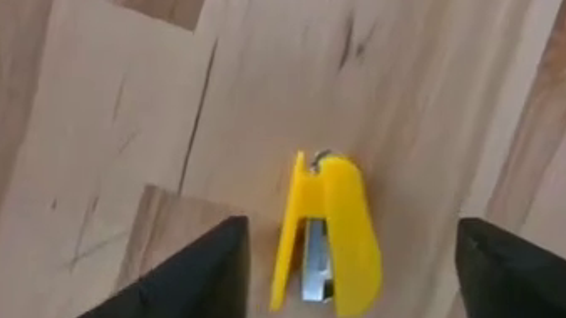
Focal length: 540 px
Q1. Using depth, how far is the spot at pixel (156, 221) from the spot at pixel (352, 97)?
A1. around 2.4 inches

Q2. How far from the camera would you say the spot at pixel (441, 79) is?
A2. around 5.7 inches

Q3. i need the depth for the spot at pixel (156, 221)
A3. around 5.5 inches

